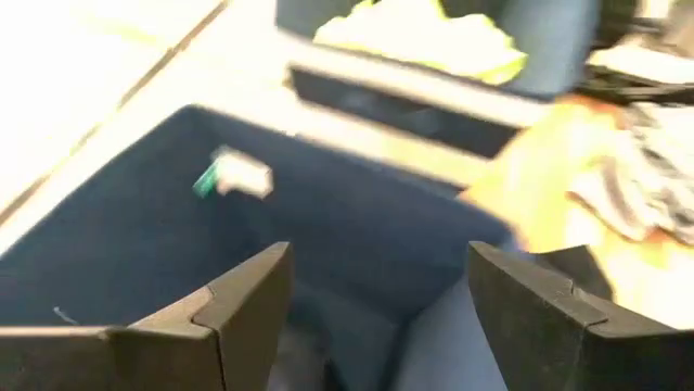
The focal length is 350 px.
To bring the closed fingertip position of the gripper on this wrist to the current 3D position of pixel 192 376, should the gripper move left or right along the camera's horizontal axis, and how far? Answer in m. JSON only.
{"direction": "left", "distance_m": 0.034}

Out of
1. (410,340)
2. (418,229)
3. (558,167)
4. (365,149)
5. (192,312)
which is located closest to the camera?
(192,312)

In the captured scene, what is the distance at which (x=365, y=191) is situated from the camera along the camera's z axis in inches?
10.09

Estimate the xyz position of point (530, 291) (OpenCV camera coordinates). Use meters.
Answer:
(0.038, 0.019, 0.072)

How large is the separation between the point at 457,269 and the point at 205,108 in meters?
0.229

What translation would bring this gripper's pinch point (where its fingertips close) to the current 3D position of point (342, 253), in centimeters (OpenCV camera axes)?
(-1.7, 3.4, 23.2)

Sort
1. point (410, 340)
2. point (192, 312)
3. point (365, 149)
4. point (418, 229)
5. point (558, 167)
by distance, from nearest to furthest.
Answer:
point (192, 312) < point (418, 229) < point (410, 340) < point (365, 149) < point (558, 167)

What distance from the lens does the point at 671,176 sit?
50.7cm

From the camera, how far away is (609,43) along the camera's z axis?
1.775 ft

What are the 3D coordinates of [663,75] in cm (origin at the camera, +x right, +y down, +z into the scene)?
(57.6, -22.6, 63.9)

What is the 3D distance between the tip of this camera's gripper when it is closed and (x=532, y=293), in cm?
4.7

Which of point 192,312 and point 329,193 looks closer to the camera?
point 192,312

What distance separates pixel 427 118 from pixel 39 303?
1.104 ft

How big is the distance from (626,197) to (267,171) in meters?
0.514

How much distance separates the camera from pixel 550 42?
14.62 inches

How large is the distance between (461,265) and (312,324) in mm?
222

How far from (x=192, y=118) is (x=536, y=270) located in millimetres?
261

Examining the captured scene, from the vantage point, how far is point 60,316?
9.55 inches

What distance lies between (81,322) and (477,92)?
359mm

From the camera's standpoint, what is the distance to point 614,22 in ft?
1.686

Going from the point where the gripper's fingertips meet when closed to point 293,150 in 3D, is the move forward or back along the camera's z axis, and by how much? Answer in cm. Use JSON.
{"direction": "forward", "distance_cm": 14.9}

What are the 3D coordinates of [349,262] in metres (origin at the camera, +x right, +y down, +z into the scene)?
(0.000, 0.063, 0.349)

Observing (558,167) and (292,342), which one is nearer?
(292,342)

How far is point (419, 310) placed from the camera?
1.177 ft

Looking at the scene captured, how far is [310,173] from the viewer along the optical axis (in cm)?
26.9

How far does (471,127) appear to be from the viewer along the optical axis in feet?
1.102

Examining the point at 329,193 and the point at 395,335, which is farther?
the point at 395,335
